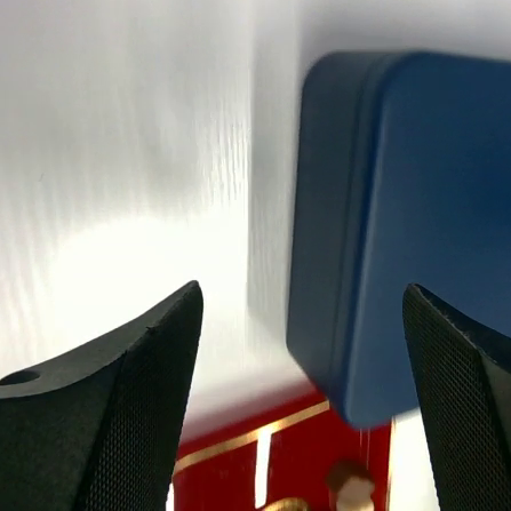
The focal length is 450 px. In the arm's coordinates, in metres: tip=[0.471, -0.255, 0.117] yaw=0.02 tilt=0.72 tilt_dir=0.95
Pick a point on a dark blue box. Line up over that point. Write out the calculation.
Dark blue box: at (460, 176)
Going straight down, the gripper lands at: (217, 224)
Gap right in the image ≈ 0.093 m
Gap up in the image ≈ 0.028 m
Image right, in the arm's axes = (cos(yaw), sin(yaw)) = (cos(0.02), sin(0.02)) = (1.000, 0.020)
Image up, in the arm's axes = (-sin(yaw), cos(yaw)) = (-0.020, 1.000)
Move = gap right × image right + gap up × image up = 0.093 × (1.000, 0.020) + 0.028 × (-0.020, 1.000) = (0.092, 0.030) m
Goal = tip + move = (0.471, -0.255) + (0.092, 0.030) = (0.563, -0.225) m
Length of the move = √(0.092² + 0.030²) = 0.097 m
Already lined up (within 0.02 m)? 0.097 ≥ 0.02, so no
